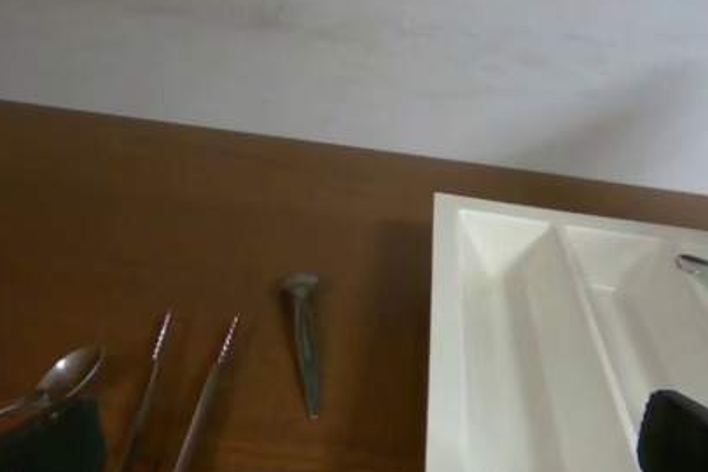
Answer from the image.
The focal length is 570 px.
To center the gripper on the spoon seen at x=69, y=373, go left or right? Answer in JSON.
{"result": "left"}
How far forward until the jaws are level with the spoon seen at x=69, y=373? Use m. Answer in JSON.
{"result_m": 0.167}
